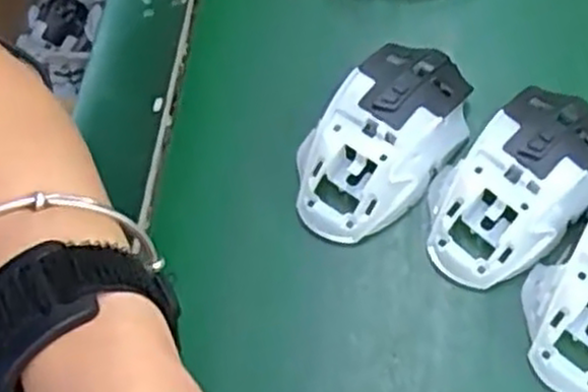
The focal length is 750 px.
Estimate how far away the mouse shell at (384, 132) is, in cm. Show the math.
Opposite edges: (448, 57), (308, 229)
Physical span ≈ 11.5 cm
Span in the image = sqrt((448 - 308)^2 + (229 - 57)^2) = 222 px
Distance from the camera = focal length * physical span / span in the image = 750 * 11.5 / 222 = 38.9 cm
